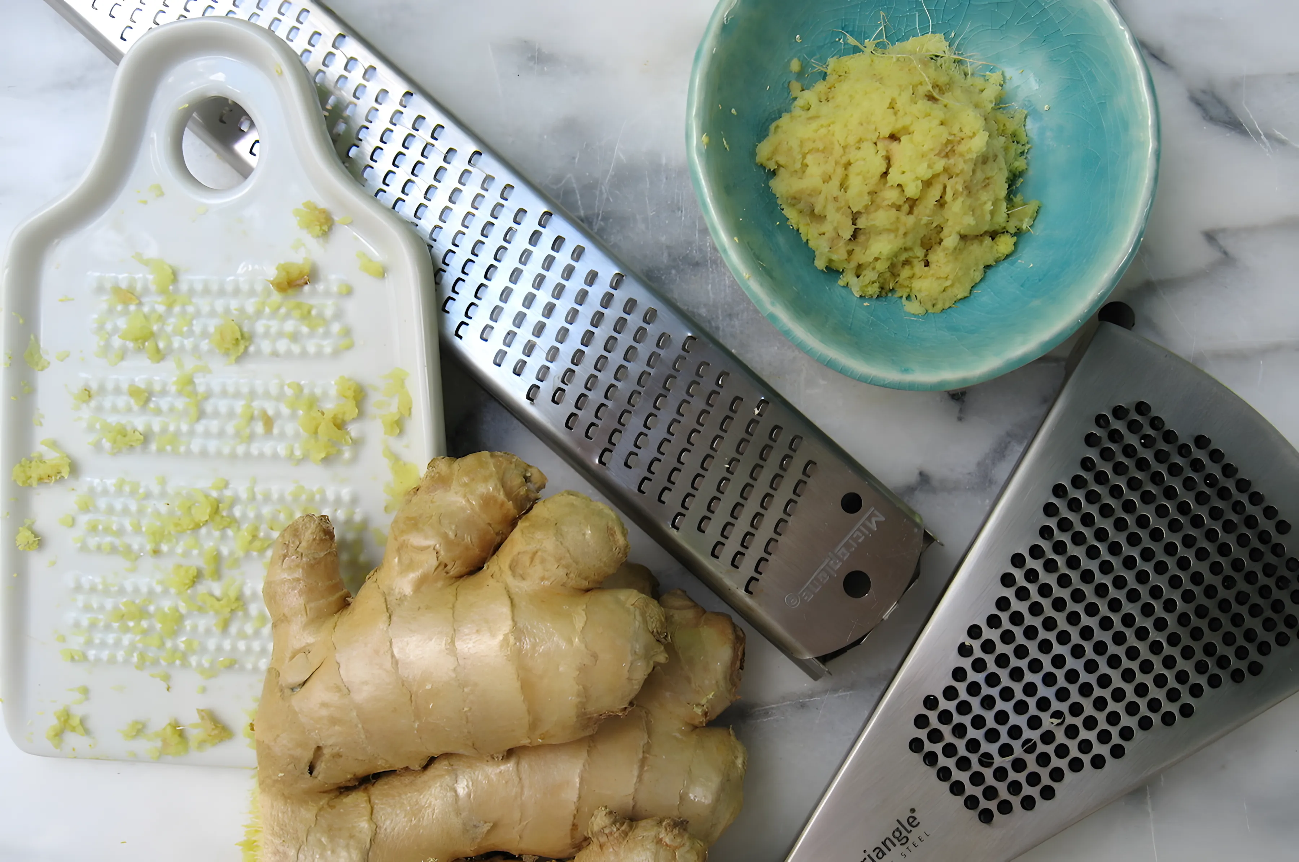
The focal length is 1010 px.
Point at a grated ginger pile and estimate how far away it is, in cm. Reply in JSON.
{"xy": [903, 172], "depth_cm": 21.0}
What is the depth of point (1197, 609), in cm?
22.9
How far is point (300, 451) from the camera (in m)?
0.23
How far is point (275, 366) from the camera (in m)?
0.24
